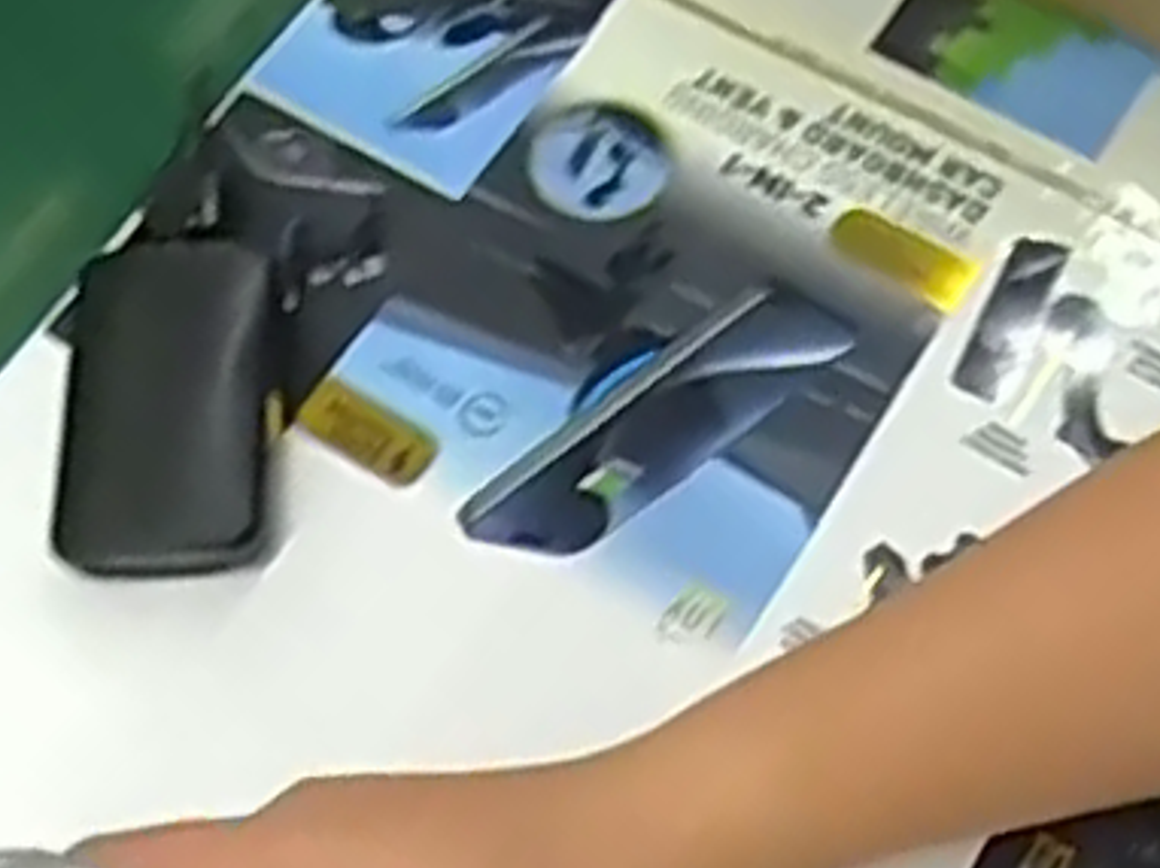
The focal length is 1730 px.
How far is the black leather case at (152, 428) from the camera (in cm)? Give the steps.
Edge pixels: (174, 235), (159, 579)
Real span ≈ 9.3 cm
Apparent span = √((174 − 159)² + (579 − 235)²) = 344 px
Distance from the camera = focal length × real span ÷ apparent span = 1730 × 9.3 ÷ 344 = 46.8 cm
